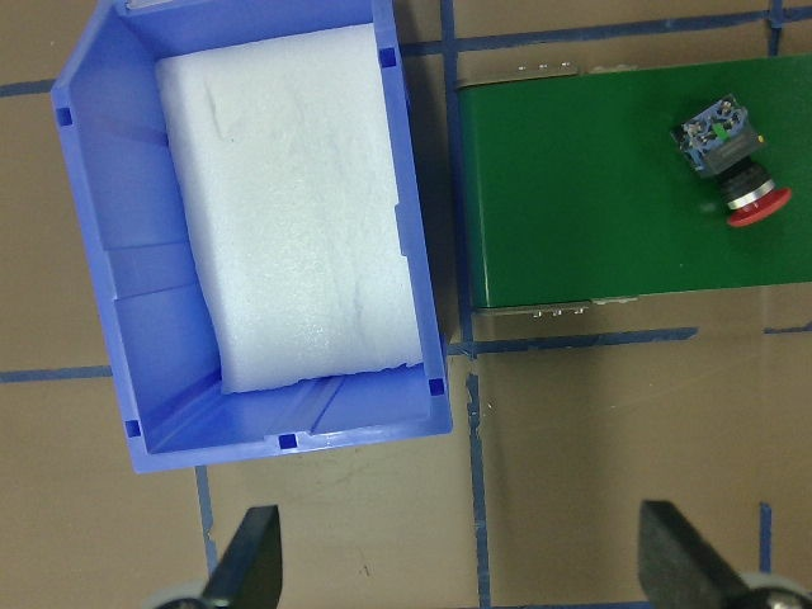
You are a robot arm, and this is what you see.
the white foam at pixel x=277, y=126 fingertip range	0.356 metres
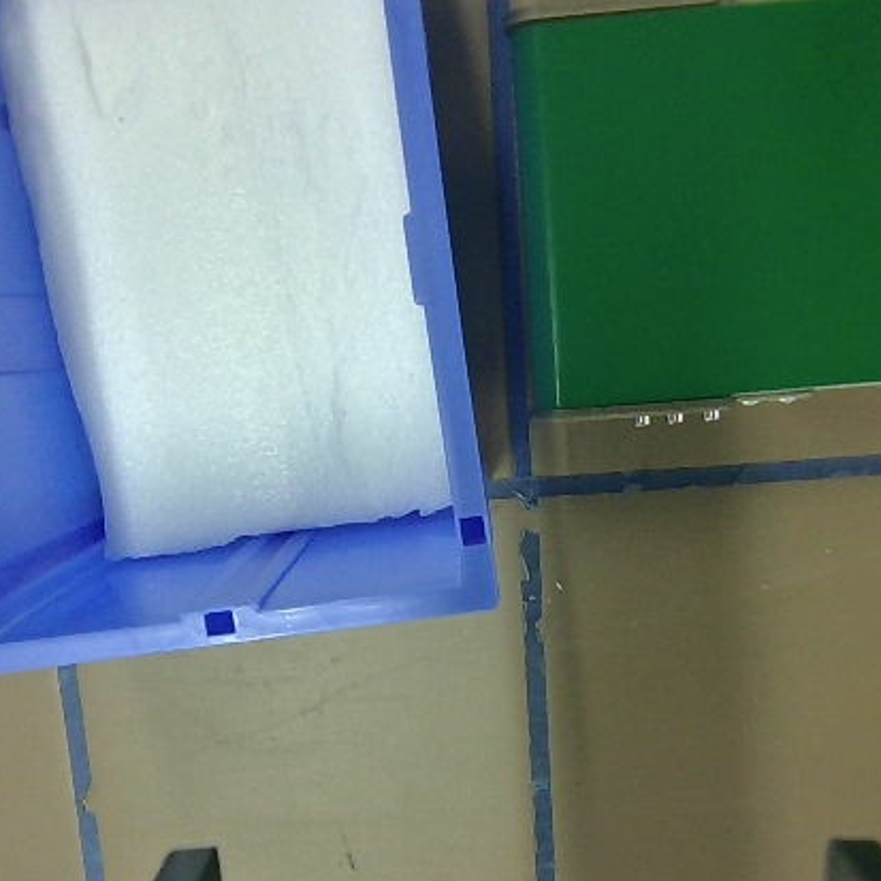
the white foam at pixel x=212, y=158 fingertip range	0.361 metres
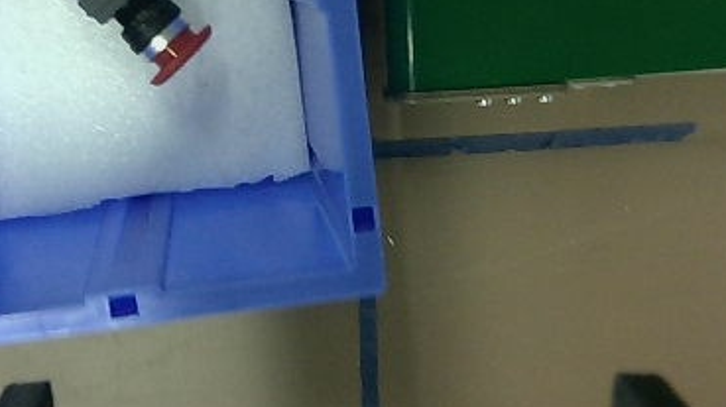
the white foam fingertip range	0.302 metres
